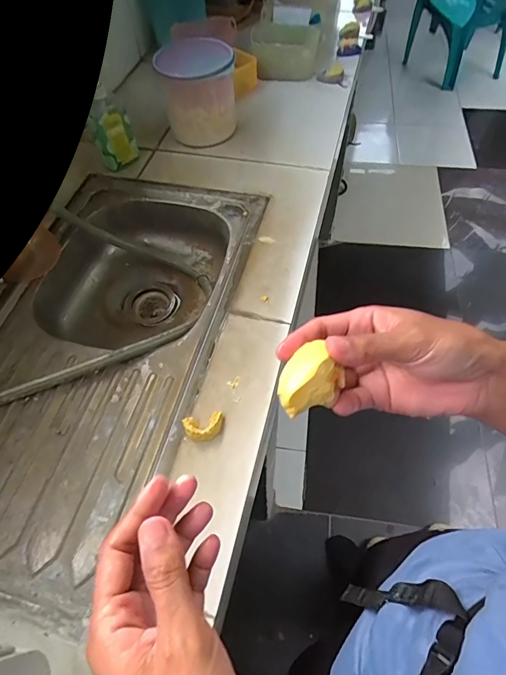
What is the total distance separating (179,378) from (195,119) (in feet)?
1.92

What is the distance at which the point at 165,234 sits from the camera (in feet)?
2.86

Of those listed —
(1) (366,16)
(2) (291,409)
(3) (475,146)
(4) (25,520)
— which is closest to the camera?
(2) (291,409)

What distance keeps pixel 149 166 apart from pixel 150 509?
0.84 metres

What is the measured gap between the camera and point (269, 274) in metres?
0.70

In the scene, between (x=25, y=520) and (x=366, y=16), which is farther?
(x=366, y=16)

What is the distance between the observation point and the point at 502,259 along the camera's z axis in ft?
5.54

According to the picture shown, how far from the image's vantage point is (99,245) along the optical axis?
2.637 feet

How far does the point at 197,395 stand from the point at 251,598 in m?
0.83

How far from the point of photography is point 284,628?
1092mm

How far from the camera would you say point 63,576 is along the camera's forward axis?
1.541ft

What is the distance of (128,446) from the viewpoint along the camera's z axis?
0.55 m

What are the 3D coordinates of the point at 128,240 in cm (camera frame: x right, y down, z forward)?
(-27.5, -21.5, 87.6)

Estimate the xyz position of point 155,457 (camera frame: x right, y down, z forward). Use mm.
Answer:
(-132, 163, 537)

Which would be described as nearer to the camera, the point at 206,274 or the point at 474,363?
the point at 474,363

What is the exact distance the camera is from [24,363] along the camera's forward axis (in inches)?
24.52

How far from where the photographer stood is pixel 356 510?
1.26m

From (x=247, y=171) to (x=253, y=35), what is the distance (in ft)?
1.43

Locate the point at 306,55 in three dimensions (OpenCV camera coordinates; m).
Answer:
(0.136, -0.720, 1.011)

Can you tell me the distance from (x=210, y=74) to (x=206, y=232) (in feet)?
0.99

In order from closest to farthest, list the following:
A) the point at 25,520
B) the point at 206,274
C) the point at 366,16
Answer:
the point at 25,520 < the point at 206,274 < the point at 366,16

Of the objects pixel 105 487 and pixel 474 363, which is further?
pixel 105 487

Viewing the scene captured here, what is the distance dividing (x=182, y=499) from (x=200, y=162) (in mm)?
791
